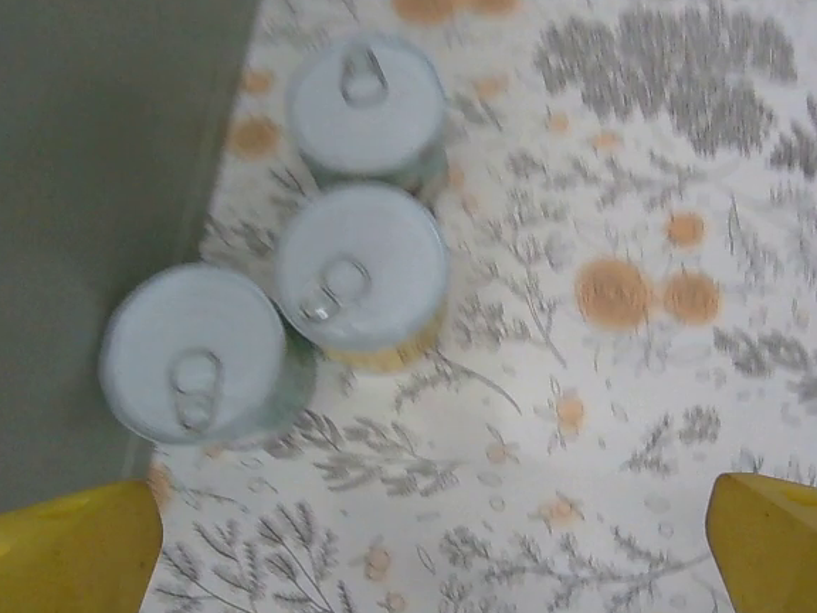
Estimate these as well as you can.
To make the yellow-sided can located at x=360, y=270's bounding box enclose the teal can located at x=192, y=355 as well, do you extend it on the left or right side? Answer: left
To put the teal can located at x=192, y=355 dead centre, is aiming the camera a bit more to the left the correct fix? Answer: yes
